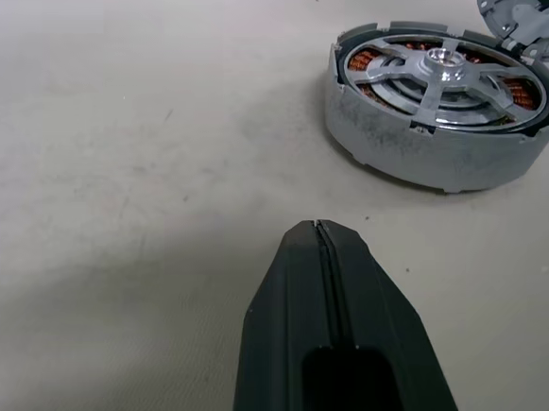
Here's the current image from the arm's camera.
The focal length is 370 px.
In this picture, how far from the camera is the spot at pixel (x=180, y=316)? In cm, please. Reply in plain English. The z-distance from the camera to the spot at pixel (x=180, y=316) is 9 cm.
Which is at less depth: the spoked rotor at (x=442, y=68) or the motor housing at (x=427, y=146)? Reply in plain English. Between the spoked rotor at (x=442, y=68) and the motor housing at (x=427, y=146), the lens is nearest to the motor housing.
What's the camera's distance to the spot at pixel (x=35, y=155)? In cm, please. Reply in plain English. In camera coordinates, the spot at pixel (x=35, y=155) has a depth of 13 cm.
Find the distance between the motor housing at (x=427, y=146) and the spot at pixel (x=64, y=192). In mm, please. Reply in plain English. The estimated distance from the spot at pixel (x=64, y=192) to the motor housing at (x=427, y=146) is 119 mm.
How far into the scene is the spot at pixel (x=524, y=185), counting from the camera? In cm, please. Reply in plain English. The spot at pixel (x=524, y=185) appears at a camera distance of 13 cm.
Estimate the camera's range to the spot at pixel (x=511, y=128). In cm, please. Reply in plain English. Measured from the camera, the spot at pixel (x=511, y=128) is 12 cm away.
